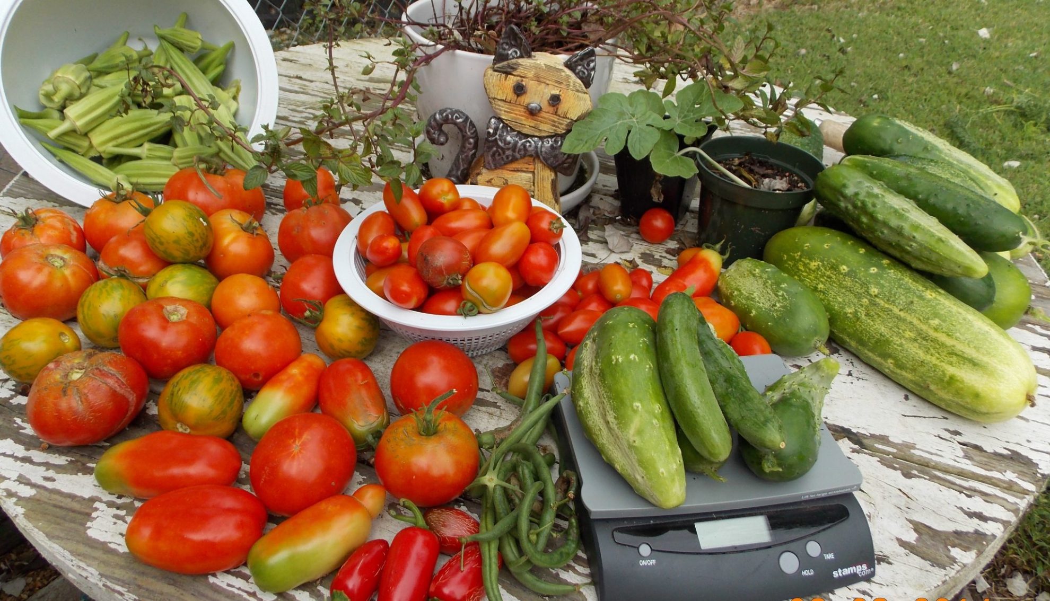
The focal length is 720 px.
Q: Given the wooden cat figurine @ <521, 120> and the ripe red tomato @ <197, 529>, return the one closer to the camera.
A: the ripe red tomato
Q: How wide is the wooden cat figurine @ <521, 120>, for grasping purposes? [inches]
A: 4.3 in
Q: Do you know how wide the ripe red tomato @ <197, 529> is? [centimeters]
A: 5.7 cm
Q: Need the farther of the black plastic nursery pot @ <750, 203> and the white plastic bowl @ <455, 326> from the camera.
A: the black plastic nursery pot
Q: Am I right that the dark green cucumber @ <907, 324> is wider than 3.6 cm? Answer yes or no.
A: yes
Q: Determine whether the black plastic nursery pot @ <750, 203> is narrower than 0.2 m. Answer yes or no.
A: yes
